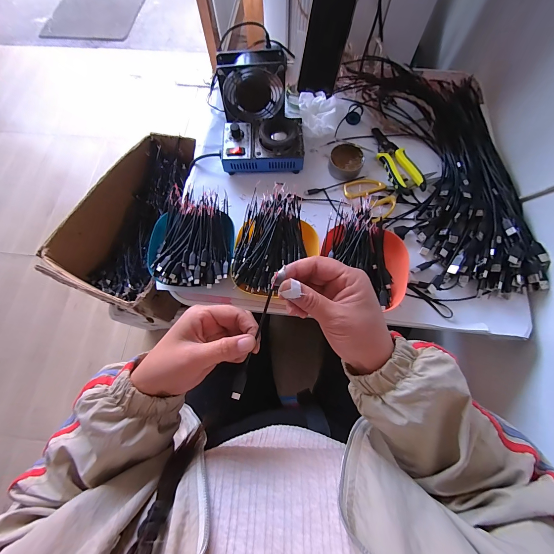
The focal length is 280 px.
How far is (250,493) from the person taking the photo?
0.795 ft

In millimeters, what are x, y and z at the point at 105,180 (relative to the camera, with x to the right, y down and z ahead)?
(-429, -241, 696)

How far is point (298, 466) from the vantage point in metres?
0.269

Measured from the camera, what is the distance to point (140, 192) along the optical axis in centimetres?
79.2

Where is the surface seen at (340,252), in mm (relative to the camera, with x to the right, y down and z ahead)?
(100, -39, 439)

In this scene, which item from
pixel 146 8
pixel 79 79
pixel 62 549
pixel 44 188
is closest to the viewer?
pixel 62 549

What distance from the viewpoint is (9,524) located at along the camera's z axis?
0.257 metres

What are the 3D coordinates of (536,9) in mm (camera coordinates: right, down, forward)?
(456, -469, 488)

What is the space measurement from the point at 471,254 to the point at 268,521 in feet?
1.461

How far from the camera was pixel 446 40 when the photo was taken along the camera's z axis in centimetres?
78.7

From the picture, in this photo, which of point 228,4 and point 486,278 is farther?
point 228,4

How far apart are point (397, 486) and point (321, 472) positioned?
6.6 centimetres

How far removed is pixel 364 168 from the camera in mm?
534

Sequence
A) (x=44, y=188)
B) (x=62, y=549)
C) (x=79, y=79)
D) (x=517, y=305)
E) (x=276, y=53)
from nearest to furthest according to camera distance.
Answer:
(x=62, y=549) → (x=517, y=305) → (x=276, y=53) → (x=44, y=188) → (x=79, y=79)

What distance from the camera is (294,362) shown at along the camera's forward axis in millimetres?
879

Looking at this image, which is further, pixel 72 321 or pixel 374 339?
pixel 72 321

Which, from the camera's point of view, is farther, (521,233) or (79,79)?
(79,79)

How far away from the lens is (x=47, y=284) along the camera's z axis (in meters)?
0.986

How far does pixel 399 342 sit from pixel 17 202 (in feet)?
4.749

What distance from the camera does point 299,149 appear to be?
495 mm

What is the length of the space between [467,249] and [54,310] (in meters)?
1.199

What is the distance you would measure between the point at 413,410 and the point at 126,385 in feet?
0.866

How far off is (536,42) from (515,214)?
30.8 centimetres
